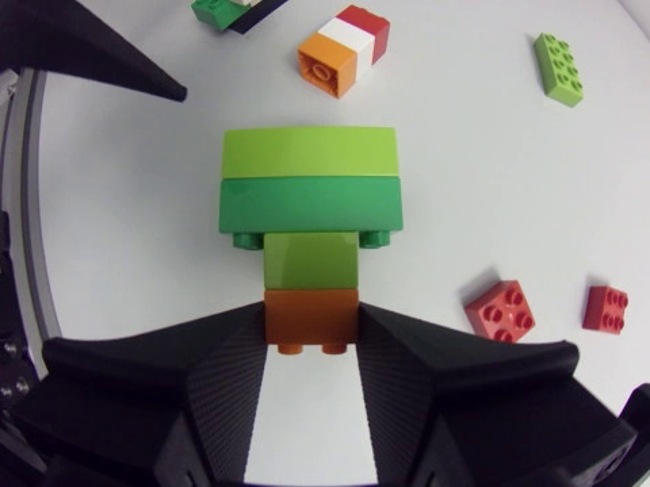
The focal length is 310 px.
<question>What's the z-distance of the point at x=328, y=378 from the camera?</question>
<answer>6.4 inches</answer>
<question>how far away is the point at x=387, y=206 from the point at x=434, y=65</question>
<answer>6.0 inches</answer>
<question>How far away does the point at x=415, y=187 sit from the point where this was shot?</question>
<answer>6.9 inches</answer>
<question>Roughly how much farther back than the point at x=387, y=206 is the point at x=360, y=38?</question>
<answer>2.1 inches</answer>
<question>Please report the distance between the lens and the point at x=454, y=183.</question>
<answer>6.9 inches</answer>
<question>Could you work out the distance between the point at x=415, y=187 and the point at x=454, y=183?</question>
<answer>1.0 inches</answer>
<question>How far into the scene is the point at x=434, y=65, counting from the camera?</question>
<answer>7.3 inches</answer>
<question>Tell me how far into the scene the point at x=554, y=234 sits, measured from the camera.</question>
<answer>6.6 inches</answer>
